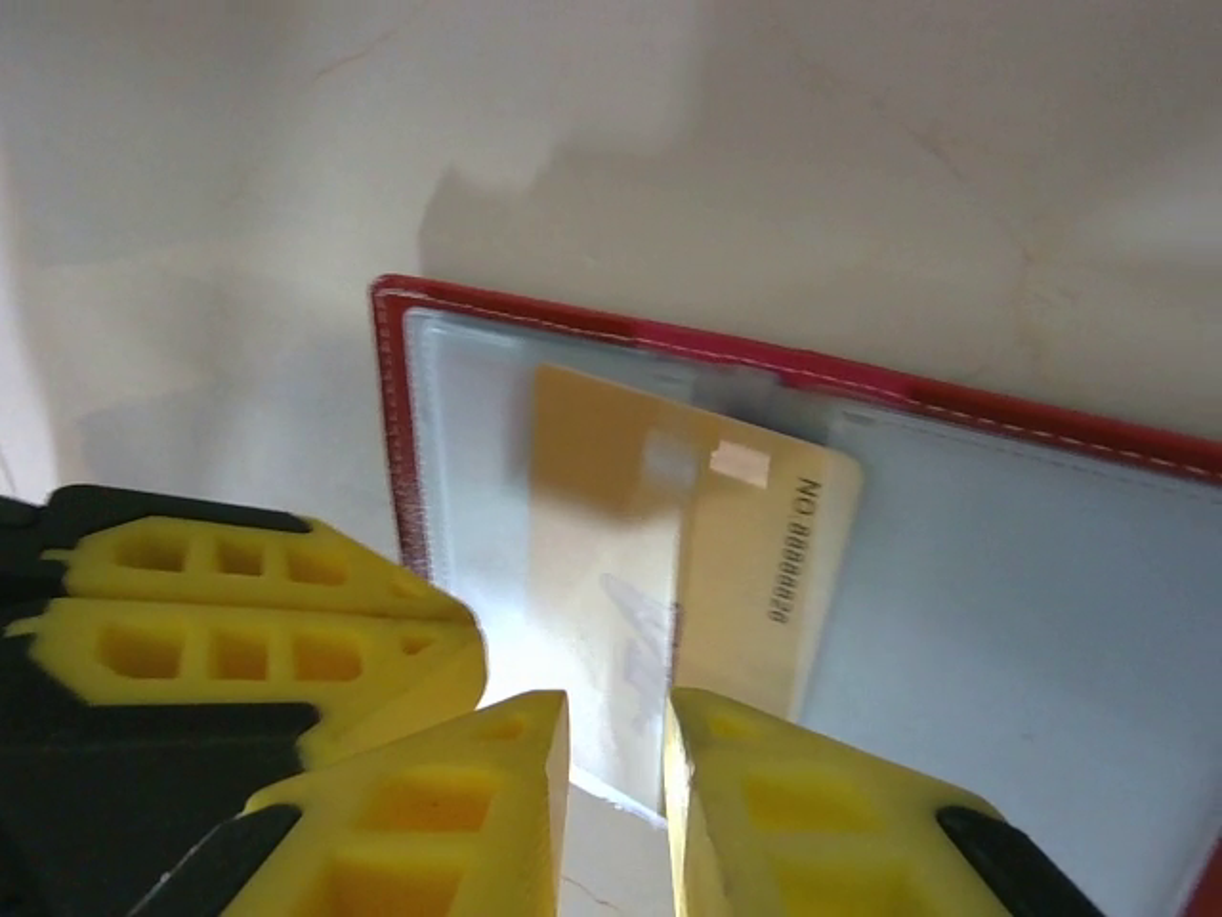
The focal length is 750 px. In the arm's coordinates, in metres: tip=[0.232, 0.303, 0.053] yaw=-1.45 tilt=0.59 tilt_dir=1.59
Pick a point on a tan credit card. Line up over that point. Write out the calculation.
Tan credit card: at (690, 526)
Going straight down, the gripper lands at: (745, 589)
Error right in the picture: about -0.011 m
Error up in the picture: about 0.008 m
Picture right, in the arm's axes = (cos(yaw), sin(yaw)) = (cos(-1.45), sin(-1.45)) = (0.121, -0.993)
Picture up, in the arm's axes = (-sin(yaw), cos(yaw)) = (0.993, 0.121)
Move = error right * picture right + error up * picture up = -0.011 * (0.121, -0.993) + 0.008 * (0.993, 0.121) = (0.007, 0.012) m
Goal = tip + move = (0.232, 0.303) + (0.007, 0.012) = (0.239, 0.315) m
Length of the move = sqrt(0.007^2 + 0.012^2) = 0.014 m
Lined up before the move (within 0.02 m)? 0.014 < 0.02, so yes
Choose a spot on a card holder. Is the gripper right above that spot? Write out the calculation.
Card holder: at (1020, 640)
Going straight down, the gripper lands at: (745, 589)
Error right in the picture: about 0.039 m
Error up in the picture: about 0.006 m (measured in the arm's xy plane; from this camera angle, the point appears below the landing spot)
Picture right, in the arm's axes = (cos(yaw), sin(yaw)) = (cos(-1.45), sin(-1.45)) = (0.121, -0.993)
Picture up, in the arm's axes = (-sin(yaw), cos(yaw)) = (0.993, 0.121)
Move = error right * picture right + error up * picture up = 0.039 * (0.121, -0.993) + 0.006 * (0.993, 0.121) = (0.011, -0.038) m
Goal = tip + move = (0.232, 0.303) + (0.011, -0.038) = (0.243, 0.265) m
Length of the move = sqrt(0.011^2 + (-0.038)^2) = 0.040 m
Lined up (within 0.02 m)? 0.040 >= 0.02, so no
